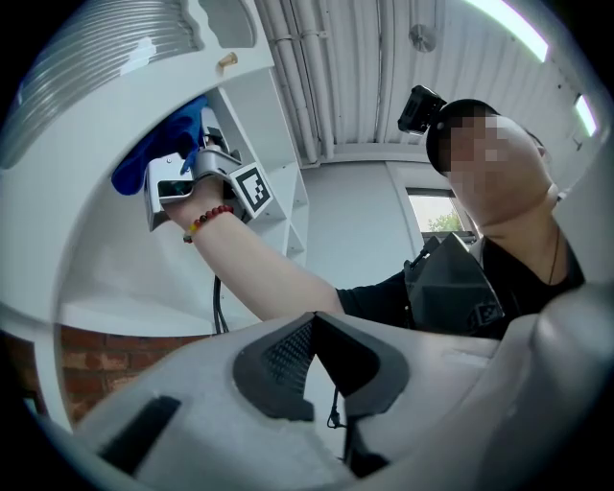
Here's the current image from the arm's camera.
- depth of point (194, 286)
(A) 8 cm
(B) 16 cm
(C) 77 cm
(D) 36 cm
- D
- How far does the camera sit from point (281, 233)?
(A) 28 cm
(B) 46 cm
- B
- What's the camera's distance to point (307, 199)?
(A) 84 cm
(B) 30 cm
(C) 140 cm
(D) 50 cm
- A
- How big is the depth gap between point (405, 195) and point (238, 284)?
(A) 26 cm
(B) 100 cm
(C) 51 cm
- B
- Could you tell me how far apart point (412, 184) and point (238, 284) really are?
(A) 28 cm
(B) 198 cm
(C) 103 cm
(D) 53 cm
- B
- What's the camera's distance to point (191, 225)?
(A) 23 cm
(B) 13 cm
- B
